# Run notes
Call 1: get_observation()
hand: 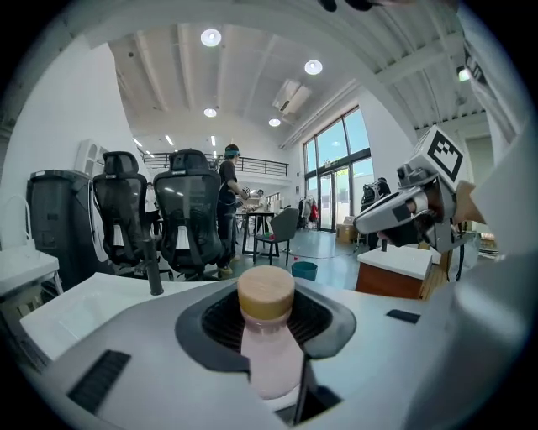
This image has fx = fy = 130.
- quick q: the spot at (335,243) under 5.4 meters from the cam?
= yes
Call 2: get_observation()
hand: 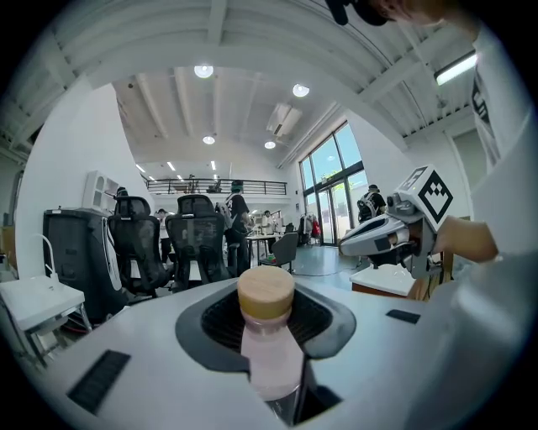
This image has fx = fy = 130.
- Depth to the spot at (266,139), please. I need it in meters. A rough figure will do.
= 6.0
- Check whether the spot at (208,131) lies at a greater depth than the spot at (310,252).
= yes
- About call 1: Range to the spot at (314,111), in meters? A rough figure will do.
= 3.9
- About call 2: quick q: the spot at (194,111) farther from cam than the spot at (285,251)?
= yes
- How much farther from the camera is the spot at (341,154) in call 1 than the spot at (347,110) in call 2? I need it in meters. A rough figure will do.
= 1.0
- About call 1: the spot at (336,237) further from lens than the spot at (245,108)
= no
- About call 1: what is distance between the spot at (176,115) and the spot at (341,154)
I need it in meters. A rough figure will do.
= 7.4
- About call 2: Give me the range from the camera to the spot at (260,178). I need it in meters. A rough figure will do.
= 6.3
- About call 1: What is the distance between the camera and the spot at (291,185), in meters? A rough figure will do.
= 6.1
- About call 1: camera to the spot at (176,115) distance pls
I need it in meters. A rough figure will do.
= 4.3
